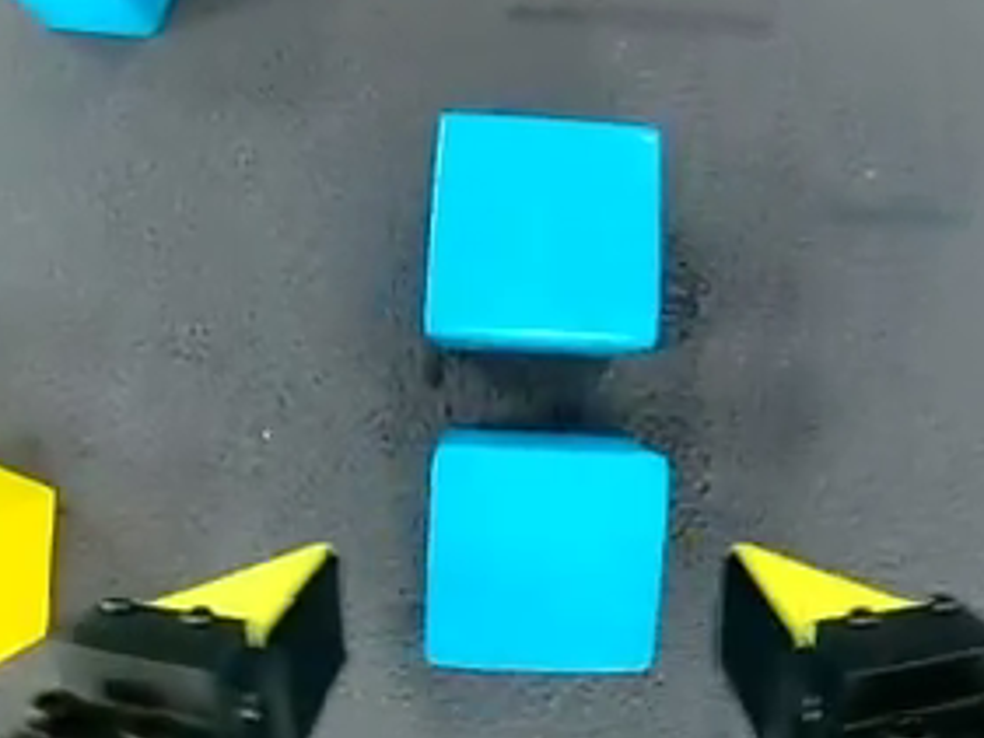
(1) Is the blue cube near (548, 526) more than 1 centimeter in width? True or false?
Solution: True
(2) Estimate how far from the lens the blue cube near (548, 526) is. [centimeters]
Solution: 8.8
